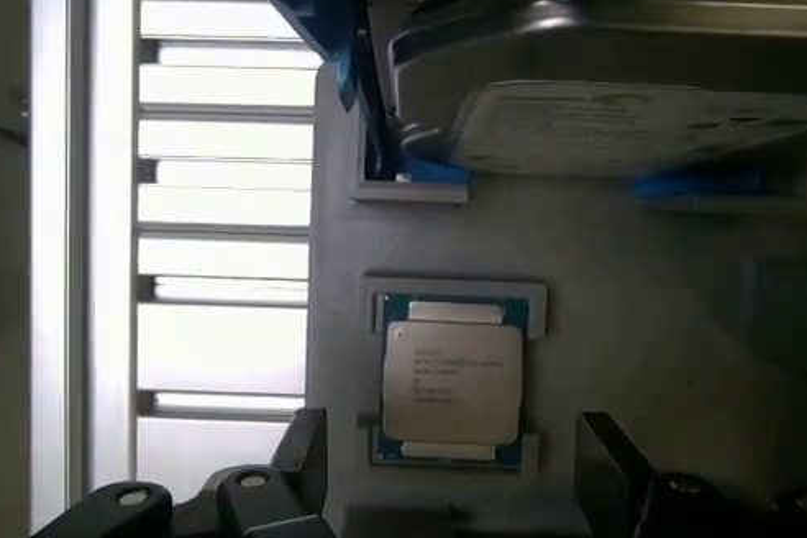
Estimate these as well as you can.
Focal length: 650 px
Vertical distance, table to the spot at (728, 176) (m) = 0.02
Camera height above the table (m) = 0.21
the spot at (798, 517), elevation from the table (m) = 0.12
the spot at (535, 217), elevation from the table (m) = 0.00
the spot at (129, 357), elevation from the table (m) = 0.00
